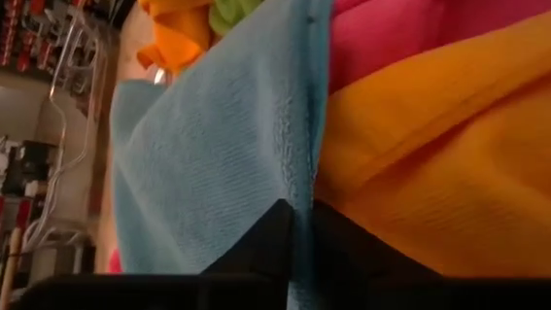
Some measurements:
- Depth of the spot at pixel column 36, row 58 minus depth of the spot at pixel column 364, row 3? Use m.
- 2.633 metres.
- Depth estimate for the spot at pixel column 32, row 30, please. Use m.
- 2.480 metres.
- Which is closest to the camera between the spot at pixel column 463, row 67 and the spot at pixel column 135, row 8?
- The spot at pixel column 463, row 67.
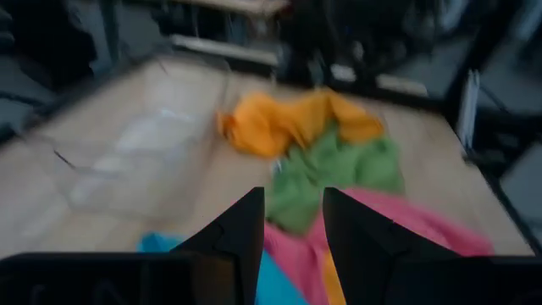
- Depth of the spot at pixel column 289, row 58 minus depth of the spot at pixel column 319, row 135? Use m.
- 0.226 metres.
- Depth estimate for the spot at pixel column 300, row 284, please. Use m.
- 0.197 metres.
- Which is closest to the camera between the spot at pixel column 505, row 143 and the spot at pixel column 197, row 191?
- The spot at pixel column 197, row 191.
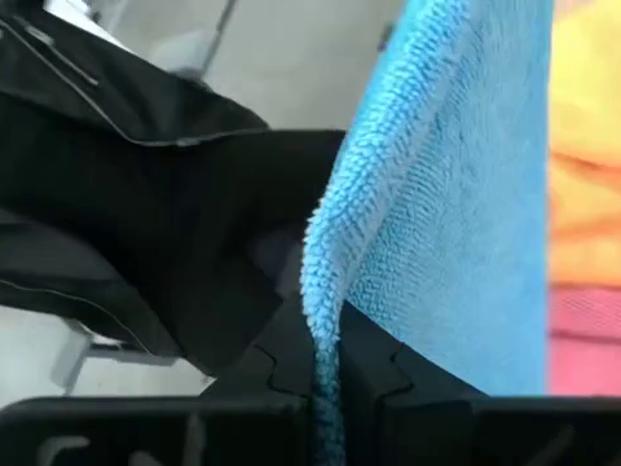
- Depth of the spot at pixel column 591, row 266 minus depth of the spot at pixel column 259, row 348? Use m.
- 0.164 metres.
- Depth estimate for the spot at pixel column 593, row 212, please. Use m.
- 0.257 metres.
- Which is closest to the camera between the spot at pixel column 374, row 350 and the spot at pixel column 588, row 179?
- The spot at pixel column 374, row 350.
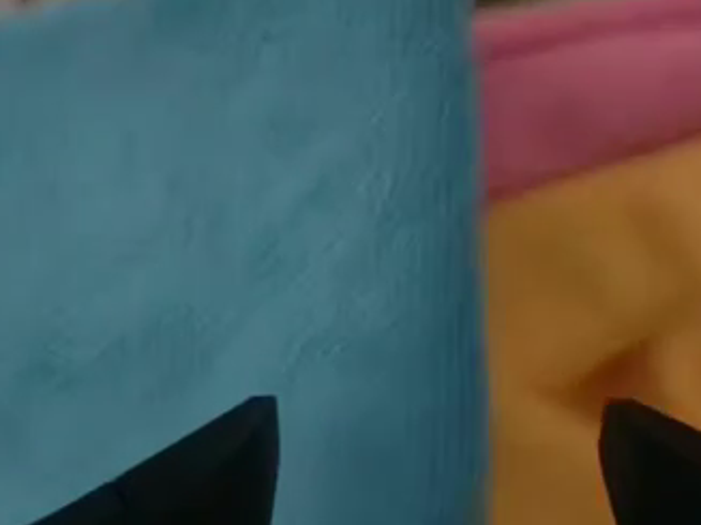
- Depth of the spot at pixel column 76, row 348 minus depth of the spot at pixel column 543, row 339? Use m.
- 0.027 metres.
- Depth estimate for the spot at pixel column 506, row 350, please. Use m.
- 0.148 metres.
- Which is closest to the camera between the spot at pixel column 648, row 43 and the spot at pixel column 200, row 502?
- The spot at pixel column 200, row 502.
